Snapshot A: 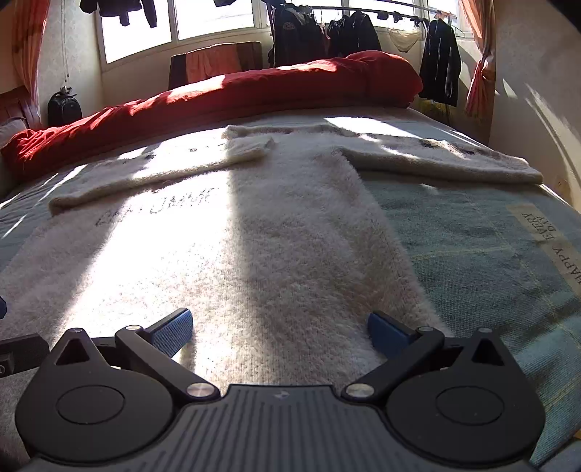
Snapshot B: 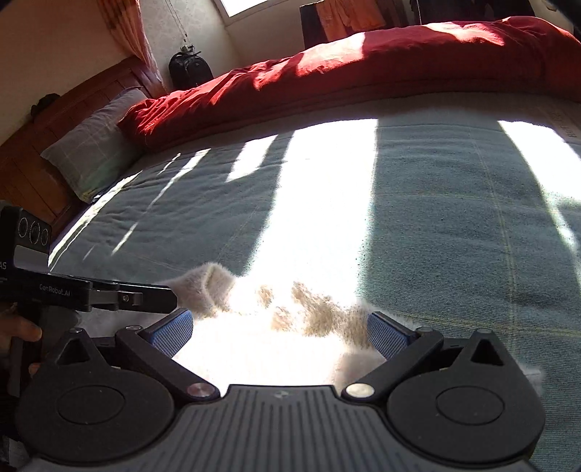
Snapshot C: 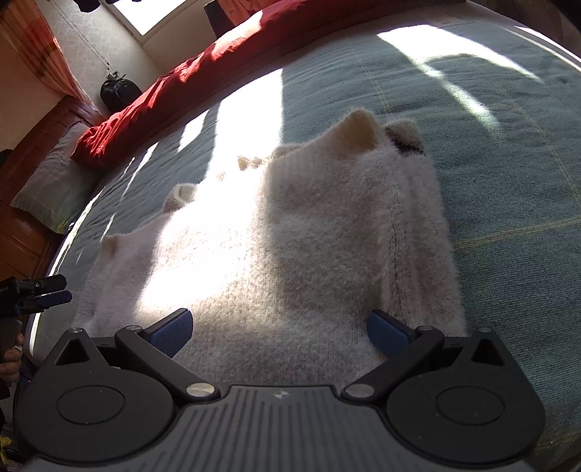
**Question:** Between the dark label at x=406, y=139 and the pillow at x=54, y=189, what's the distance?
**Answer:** 139.2 cm

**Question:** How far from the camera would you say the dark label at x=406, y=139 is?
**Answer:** 18.0 cm

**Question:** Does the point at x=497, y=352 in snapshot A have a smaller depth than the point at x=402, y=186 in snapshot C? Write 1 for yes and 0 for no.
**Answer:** 1

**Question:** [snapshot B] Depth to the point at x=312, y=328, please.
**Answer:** 19.6 cm

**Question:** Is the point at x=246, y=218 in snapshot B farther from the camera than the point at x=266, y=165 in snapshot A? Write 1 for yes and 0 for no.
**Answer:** 1

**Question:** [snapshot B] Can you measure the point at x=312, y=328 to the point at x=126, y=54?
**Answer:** 184.0 cm

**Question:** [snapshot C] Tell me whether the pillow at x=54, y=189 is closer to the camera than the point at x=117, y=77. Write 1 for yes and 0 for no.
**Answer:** 1

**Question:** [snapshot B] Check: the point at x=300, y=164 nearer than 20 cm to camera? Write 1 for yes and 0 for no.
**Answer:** 0

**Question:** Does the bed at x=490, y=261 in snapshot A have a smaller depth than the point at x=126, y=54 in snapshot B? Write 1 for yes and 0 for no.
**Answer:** 1

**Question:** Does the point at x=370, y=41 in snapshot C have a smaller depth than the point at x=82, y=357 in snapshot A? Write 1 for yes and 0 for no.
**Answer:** 0

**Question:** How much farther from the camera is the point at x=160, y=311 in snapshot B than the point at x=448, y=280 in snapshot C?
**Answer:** 13.5 cm

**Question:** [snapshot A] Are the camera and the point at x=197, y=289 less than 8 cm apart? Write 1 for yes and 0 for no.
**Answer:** 0

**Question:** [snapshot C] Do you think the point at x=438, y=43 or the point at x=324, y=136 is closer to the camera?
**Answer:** the point at x=324, y=136

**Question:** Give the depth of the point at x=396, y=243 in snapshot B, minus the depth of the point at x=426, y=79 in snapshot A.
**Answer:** -134.1 cm

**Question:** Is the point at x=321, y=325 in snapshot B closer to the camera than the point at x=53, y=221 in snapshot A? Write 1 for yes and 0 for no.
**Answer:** 1

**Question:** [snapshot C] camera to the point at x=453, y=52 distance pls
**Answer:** 26.5 cm

